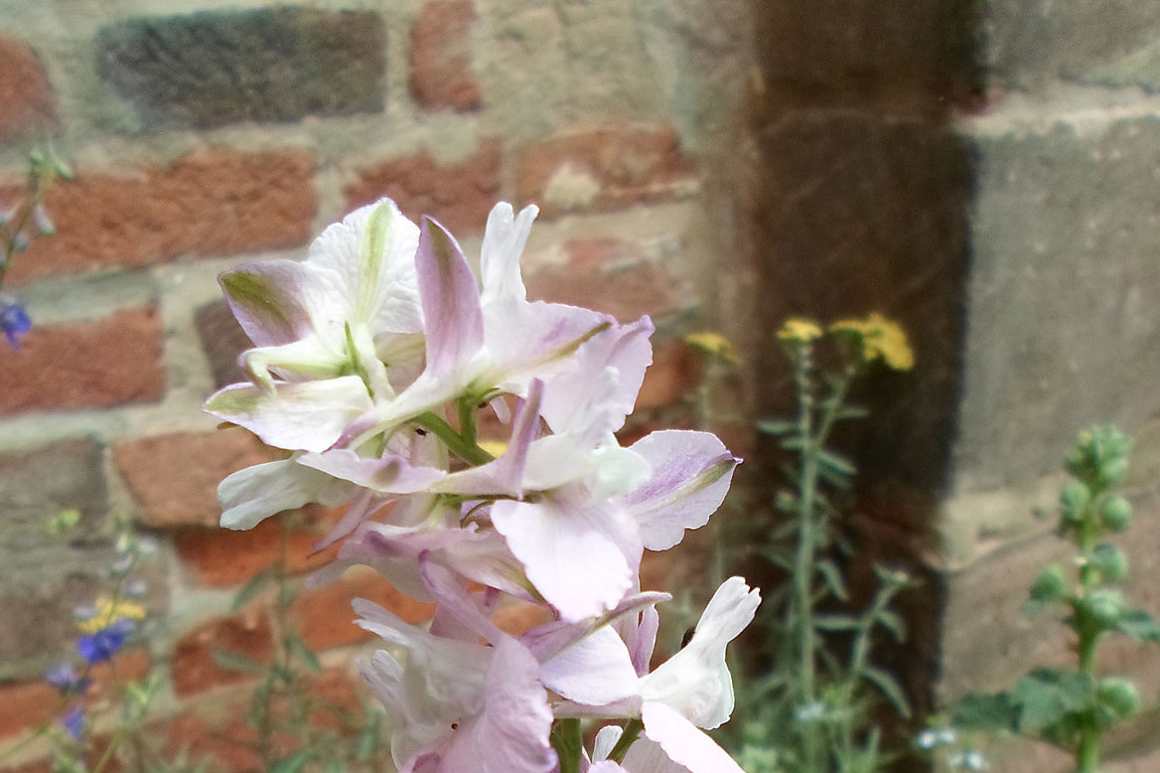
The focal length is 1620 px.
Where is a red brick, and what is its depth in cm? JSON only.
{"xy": [165, 213], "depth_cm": 108.0}
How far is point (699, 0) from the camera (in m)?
1.256
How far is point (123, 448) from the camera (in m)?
1.103
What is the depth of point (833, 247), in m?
1.283
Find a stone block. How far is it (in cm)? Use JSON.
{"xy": [246, 65], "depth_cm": 107.4}
